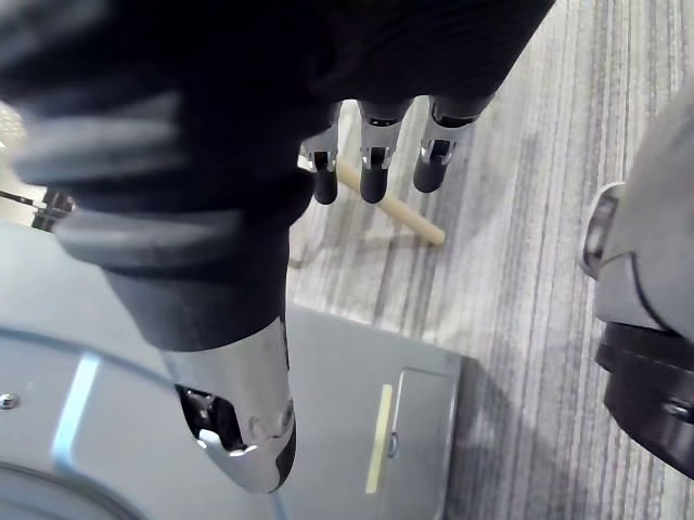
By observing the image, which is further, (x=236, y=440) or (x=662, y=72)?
(x=662, y=72)

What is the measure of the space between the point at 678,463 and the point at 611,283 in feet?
0.14

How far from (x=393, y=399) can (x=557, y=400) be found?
0.16m

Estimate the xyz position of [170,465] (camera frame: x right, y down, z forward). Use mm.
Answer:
(-102, 117, 197)

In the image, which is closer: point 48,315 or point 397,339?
point 48,315

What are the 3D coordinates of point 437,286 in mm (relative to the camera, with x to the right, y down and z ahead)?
(140, 21, 467)

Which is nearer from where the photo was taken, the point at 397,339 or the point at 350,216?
the point at 397,339

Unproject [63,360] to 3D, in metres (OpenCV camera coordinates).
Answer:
(-0.143, 0.046, 0.169)

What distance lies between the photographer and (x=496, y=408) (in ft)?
1.18

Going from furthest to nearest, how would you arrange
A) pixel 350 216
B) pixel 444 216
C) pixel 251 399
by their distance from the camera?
pixel 350 216, pixel 444 216, pixel 251 399

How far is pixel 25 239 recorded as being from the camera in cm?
16.6

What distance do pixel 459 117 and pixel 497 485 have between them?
376 millimetres

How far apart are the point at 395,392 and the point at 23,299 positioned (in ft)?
0.91

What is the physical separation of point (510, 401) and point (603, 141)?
0.985 feet

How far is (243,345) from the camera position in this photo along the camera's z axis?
0.06 meters

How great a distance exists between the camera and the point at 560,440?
30.8 cm

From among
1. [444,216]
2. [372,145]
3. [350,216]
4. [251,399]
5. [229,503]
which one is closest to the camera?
[251,399]

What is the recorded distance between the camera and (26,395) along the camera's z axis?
0.16 m

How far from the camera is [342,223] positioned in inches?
27.76

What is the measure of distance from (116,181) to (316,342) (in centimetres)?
23.0

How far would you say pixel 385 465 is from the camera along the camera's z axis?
0.30 m

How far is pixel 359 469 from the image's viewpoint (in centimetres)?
28.3

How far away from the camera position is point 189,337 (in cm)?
5.9
